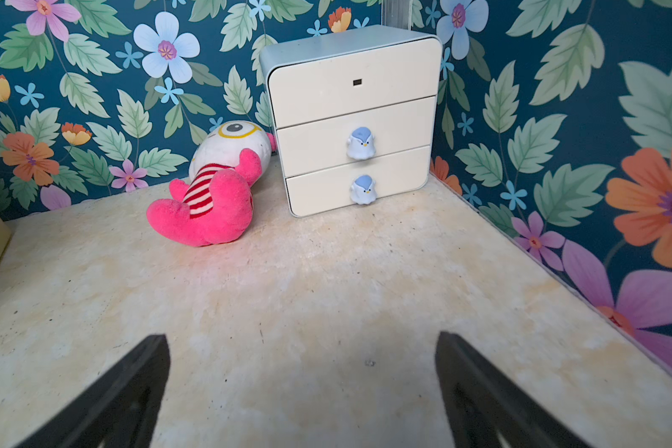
What's the span of the white drawer at (313,89) along its longest direction? Tell me briefly.

Around 17.7 cm long.

